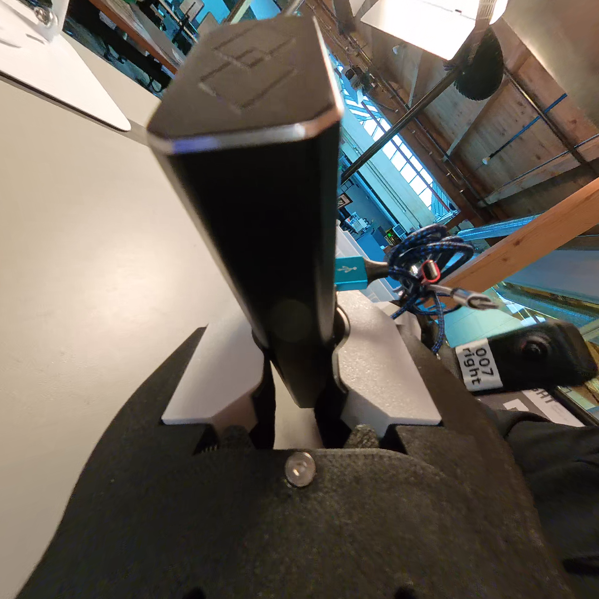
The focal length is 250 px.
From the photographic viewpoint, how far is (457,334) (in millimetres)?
4037

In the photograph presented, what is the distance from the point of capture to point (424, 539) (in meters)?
0.04

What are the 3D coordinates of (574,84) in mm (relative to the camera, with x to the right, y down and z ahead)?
(1621, -1269, 1483)

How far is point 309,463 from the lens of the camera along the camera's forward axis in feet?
0.17

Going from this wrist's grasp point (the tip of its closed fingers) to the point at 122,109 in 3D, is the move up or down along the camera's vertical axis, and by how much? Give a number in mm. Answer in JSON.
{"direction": "up", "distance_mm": 223}

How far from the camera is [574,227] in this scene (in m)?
1.41

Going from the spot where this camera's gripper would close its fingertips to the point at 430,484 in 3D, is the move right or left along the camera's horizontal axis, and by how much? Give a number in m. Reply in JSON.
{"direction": "right", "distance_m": 0.025}

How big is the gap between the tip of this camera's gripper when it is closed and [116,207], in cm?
16.4

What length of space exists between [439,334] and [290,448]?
0.15 meters

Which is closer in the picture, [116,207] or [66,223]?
[66,223]

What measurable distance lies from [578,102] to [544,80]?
203.8 centimetres

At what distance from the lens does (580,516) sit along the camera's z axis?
0.24m

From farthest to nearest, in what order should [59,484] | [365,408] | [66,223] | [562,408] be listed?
[562,408]
[66,223]
[59,484]
[365,408]

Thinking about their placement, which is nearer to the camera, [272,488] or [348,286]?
[272,488]

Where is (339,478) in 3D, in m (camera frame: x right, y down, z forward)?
(0.008, 0.035, 0.049)

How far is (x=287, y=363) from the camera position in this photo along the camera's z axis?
3.44 inches

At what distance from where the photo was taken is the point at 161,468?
2.13 inches

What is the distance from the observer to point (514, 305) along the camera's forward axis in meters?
4.60

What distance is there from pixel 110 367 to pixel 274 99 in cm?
14.5

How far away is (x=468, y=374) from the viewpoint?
0.723 feet

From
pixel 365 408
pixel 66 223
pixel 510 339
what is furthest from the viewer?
pixel 510 339

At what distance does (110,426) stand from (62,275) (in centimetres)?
12.0

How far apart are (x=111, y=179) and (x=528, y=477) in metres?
0.54

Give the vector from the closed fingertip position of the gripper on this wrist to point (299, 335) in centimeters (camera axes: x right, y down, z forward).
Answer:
(0.0, 2.6, -7.9)

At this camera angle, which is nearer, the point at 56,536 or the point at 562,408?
the point at 56,536

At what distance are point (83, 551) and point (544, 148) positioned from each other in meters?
5.08

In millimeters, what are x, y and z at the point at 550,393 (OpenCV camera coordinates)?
(617, 230, 617)
